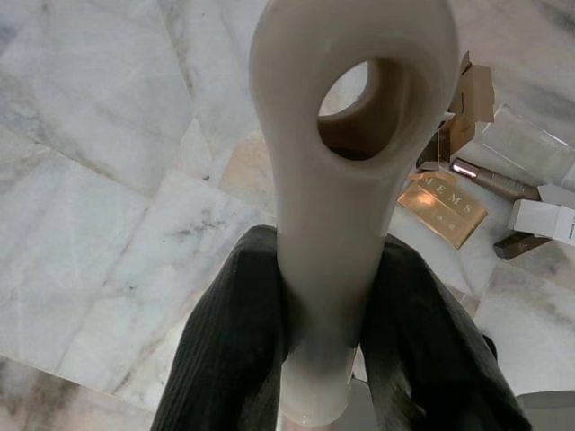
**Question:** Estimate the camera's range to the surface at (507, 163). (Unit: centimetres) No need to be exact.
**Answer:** about 71 cm

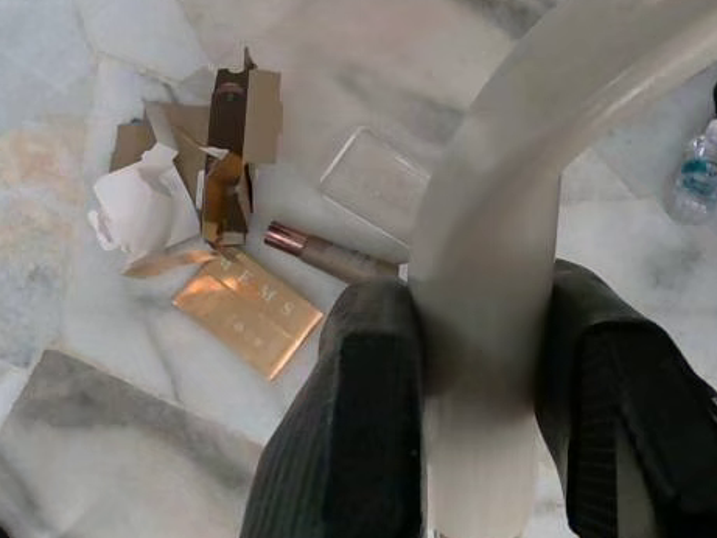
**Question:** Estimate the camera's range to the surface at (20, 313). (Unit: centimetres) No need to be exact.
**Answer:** about 69 cm

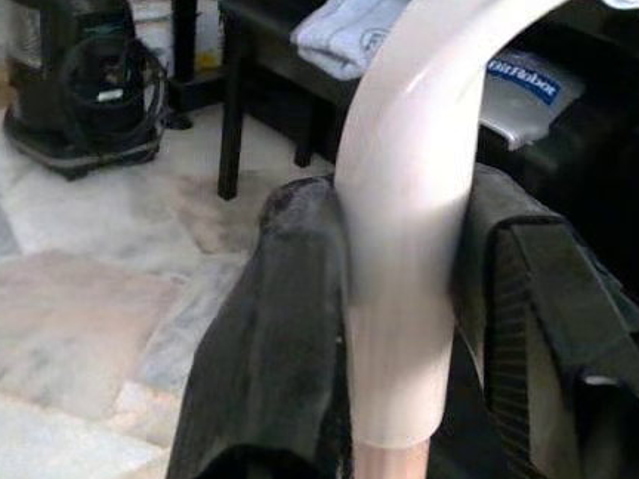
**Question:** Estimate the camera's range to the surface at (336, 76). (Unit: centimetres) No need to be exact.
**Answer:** about 95 cm

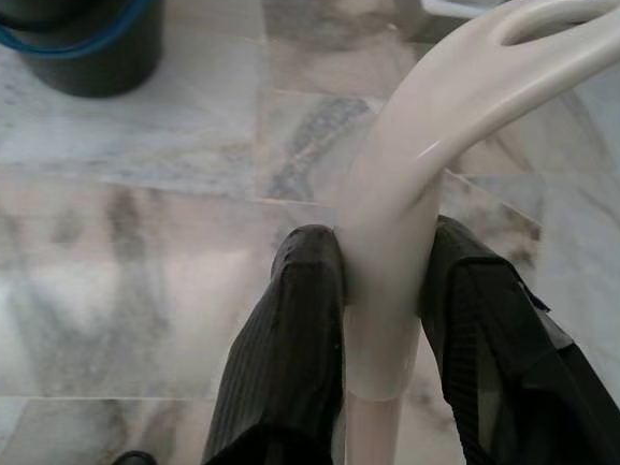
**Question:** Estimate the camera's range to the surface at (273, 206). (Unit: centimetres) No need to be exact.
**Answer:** about 76 cm

